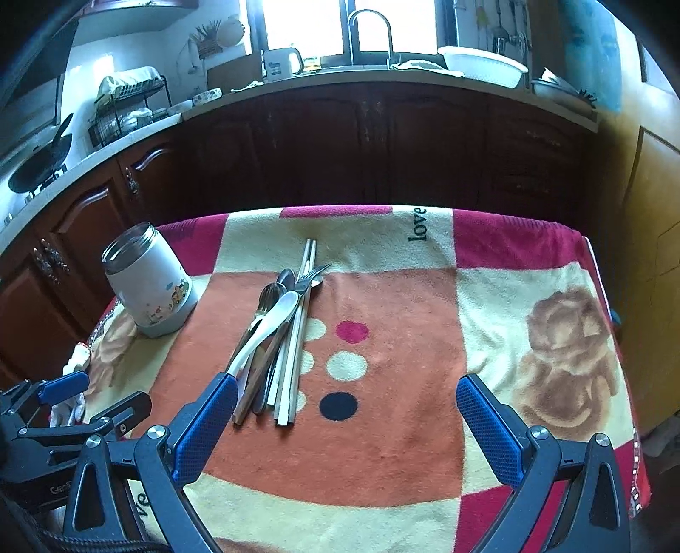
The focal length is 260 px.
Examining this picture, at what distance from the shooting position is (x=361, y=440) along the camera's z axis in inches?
7.79

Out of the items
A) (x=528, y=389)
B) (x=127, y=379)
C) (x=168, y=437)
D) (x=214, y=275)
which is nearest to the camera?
(x=168, y=437)

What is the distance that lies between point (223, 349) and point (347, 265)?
18.4 centimetres

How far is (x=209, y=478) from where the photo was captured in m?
0.174

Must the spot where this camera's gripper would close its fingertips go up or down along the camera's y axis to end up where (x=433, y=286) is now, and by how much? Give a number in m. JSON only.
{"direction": "up", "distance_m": 0.055}

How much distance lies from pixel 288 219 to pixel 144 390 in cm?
30.2

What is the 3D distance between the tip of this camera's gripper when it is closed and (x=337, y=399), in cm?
11.0

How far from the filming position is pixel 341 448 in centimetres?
19.5

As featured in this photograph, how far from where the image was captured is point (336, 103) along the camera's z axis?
72.0cm

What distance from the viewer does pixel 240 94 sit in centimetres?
70.3

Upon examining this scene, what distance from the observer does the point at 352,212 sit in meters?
0.346

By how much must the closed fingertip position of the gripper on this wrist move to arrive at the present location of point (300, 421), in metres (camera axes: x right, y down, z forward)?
(-0.038, 0.069, 0.085)

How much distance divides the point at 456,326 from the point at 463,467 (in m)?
0.150

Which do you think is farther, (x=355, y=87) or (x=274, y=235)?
(x=355, y=87)

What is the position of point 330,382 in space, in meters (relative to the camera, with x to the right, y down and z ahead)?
(-0.011, 0.075, 0.239)

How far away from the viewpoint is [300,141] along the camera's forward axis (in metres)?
0.851

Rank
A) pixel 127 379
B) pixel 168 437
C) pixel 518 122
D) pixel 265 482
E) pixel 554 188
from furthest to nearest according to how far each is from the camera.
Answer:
pixel 554 188 → pixel 518 122 → pixel 127 379 → pixel 265 482 → pixel 168 437

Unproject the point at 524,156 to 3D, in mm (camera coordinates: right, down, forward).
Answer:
(675, -538, 685)

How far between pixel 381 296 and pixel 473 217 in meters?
0.178

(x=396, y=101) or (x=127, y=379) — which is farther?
(x=396, y=101)

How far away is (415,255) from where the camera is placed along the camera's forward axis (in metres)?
0.322

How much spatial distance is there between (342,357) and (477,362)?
0.136 m

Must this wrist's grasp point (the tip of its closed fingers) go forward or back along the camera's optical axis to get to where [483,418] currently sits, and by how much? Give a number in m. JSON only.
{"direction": "back", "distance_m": 0.045}

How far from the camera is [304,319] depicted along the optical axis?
27.7 centimetres

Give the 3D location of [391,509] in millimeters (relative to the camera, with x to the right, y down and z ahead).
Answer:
(38, 160, 153)

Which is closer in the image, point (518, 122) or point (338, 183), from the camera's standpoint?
point (518, 122)

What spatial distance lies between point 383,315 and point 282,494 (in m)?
0.206
